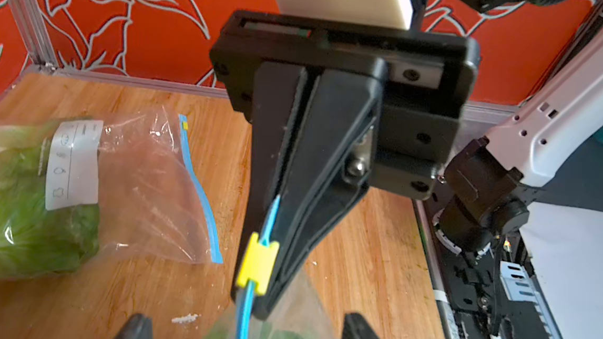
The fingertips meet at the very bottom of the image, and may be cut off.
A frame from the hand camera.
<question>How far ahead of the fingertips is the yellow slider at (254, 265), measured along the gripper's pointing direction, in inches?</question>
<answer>0.6 inches</answer>
